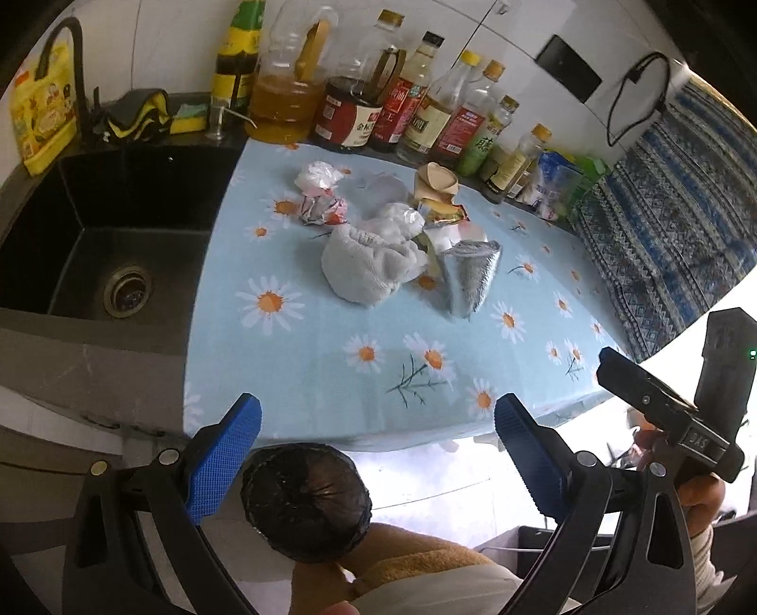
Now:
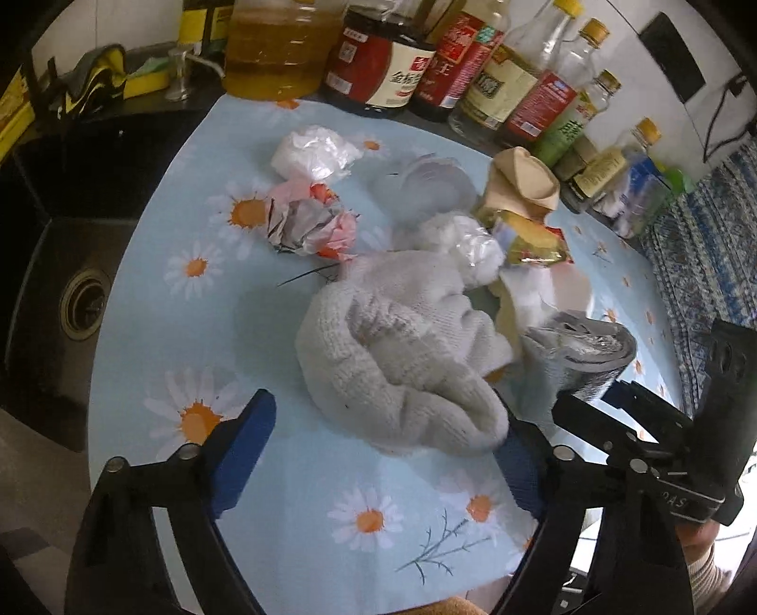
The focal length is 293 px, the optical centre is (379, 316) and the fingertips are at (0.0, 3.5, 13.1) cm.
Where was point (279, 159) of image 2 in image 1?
[301, 179]
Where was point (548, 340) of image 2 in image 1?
[447, 250]
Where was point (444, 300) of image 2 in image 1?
[391, 235]
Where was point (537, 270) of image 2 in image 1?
[447, 227]
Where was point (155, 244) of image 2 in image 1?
[235, 220]
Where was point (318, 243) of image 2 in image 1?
[330, 214]
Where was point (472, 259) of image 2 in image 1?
[406, 222]
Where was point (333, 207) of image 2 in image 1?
[336, 198]
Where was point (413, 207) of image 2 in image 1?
[374, 202]
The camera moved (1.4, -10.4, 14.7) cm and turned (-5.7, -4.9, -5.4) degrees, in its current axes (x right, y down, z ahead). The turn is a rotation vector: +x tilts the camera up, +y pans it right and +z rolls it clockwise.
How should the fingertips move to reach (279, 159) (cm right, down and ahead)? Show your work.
In image 1: (301, 179)
Lens distortion: large, but it has little effect on this depth
Corrected for the turn = (301, 179) rotated by (5.7, 4.9, 5.4) degrees = (339, 139)
Shift in x = 339 - 279 = 60 px
Pixels from centre = 339 - 379 = -40 px
Depth = (focal length * move right - pixels from centre * move ahead) / shift = (293 * 1.4 - (-40) * 14.7) / 60 = (410.2 - (-588)) / 60 = 998.2 / 60 = 16.6 cm
Right of the camera ~ -6.7 cm
Down from the camera ~ -10.4 cm
From the fingertips = (right, down, depth) - fingertips = (-6.7, -10.4, 16.6) - (0.0, 3.5, 13.1) = (-6.7, -13.9, 3.5) cm
Between the fingers? no
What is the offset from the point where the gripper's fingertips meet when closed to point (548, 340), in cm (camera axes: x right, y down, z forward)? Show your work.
In image 1: (447, 250)
Lens distortion: large, but it has little effect on this depth
Corrected for the turn = (447, 250) rotated by (5.7, 4.9, 5.4) degrees = (484, 225)
Shift in y = 225 - 340 = -115 px
Pixels from centre = 225 - 316 = -91 px
Depth = (focal length * move down - pixels from centre * move ahead) / shift = (293 * (-10.4) - (-91) * 14.7) / (-115) = (-3047.2 - (-1337.7)) / (-115) = -1709.5 / (-115) = 14.9 cm
Right of the camera ~ 9.8 cm
Down from the camera ~ 1.4 cm
From the fingertips = (right, down, depth) - fingertips = (9.8, 1.4, 14.9) - (0.0, 3.5, 13.1) = (9.8, -2.1, 1.8) cm
Between the fingers? no
